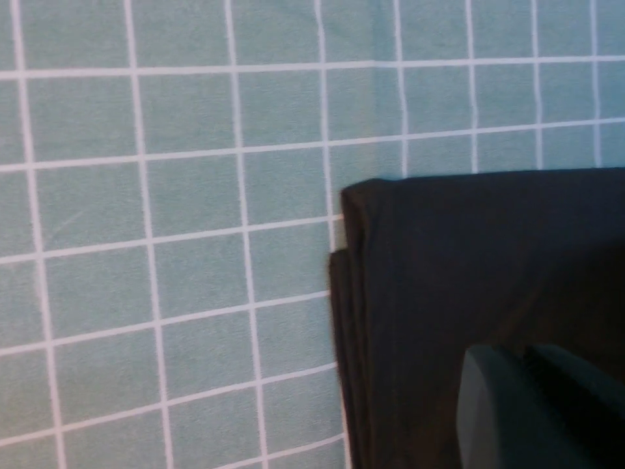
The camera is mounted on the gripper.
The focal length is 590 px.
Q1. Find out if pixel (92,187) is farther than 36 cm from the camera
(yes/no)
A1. no

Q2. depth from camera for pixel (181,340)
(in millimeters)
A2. 281

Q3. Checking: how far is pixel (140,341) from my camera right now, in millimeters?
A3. 273

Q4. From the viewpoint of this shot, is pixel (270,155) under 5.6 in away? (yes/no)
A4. no

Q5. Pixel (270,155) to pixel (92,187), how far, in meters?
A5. 0.086

